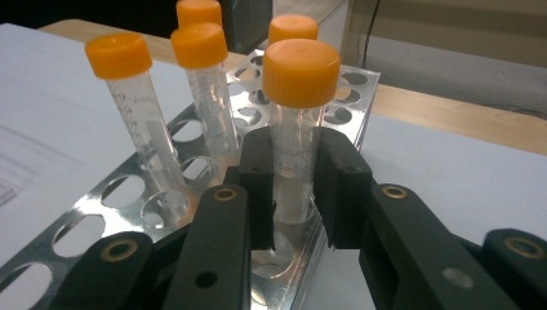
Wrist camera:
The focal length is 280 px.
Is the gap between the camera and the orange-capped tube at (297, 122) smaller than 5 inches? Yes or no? Yes
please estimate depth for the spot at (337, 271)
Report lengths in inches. 6.8
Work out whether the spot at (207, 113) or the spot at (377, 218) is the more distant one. spot at (207, 113)
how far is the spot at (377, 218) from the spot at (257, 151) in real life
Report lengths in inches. 1.5
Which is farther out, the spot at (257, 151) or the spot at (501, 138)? spot at (501, 138)
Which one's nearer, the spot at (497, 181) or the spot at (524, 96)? spot at (497, 181)
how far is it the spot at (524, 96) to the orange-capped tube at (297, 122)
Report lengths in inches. 83.0
